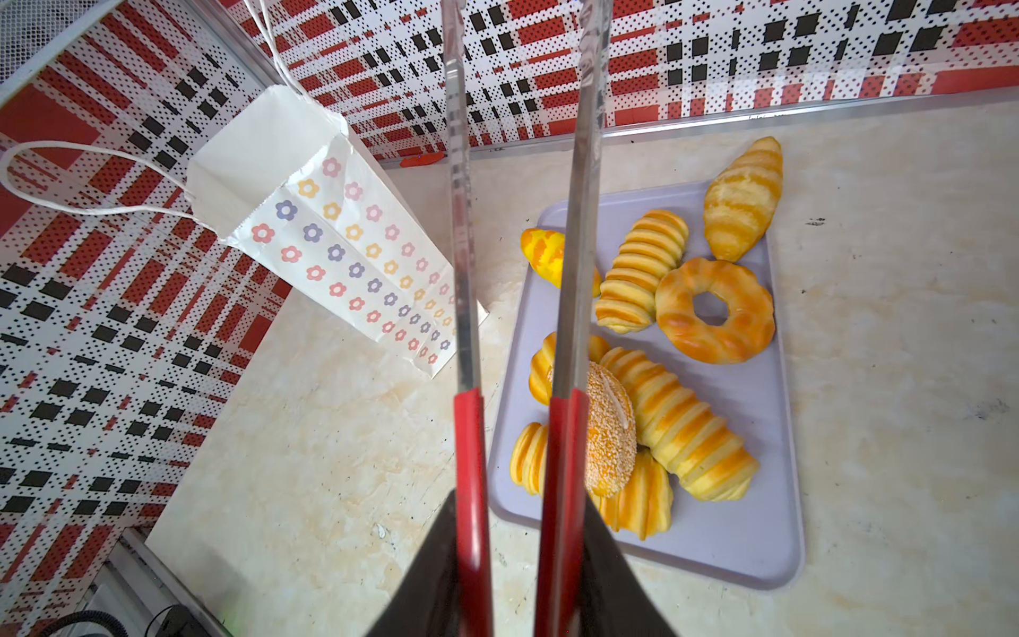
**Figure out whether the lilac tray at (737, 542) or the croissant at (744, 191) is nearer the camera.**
The lilac tray, by the look of it.

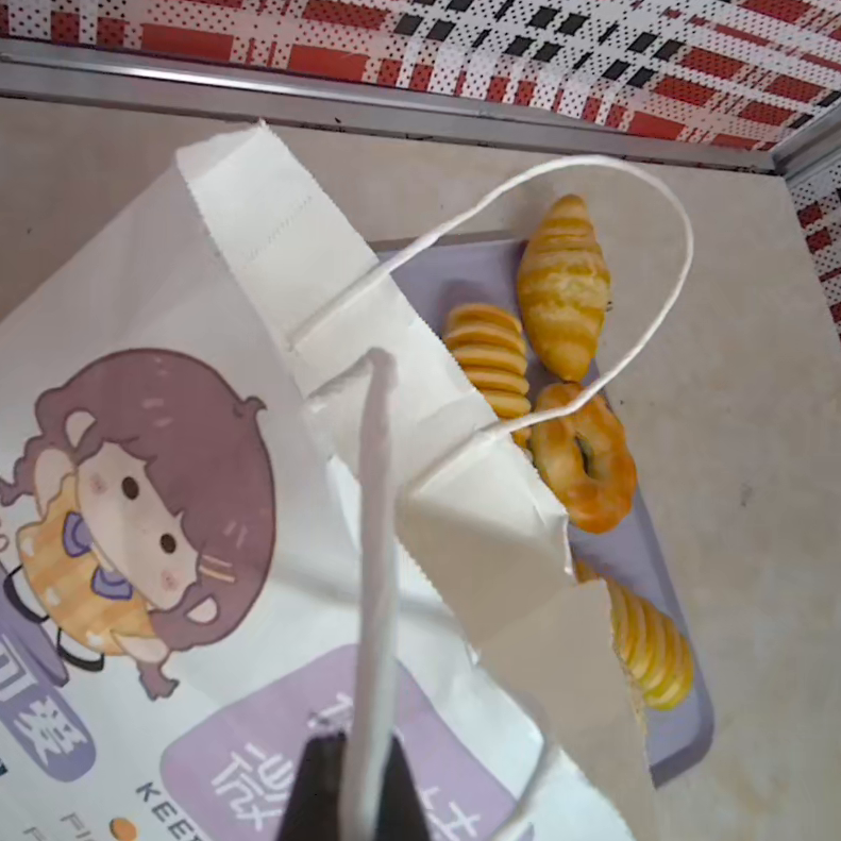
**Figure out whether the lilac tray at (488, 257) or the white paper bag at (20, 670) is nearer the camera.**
The white paper bag, by the look of it.

